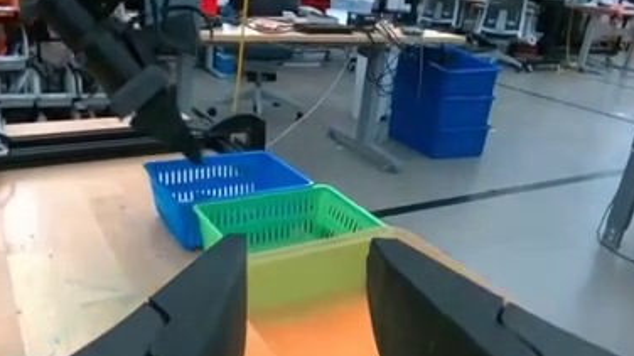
[request] Tell me which of point [326, 4] and point [505, 223] is more distant from the lens.
Options: point [326, 4] | point [505, 223]
[reply] point [326, 4]
[request] How distant is point [218, 124] from point [311, 5]?
Options: 2798 centimetres | 617 centimetres | 290 centimetres | 1314 centimetres
[reply] 290 centimetres
[request] Depth reading at point [447, 230]?
Options: 548 centimetres | 55 centimetres | 255 centimetres | 119 centimetres
[reply] 255 centimetres
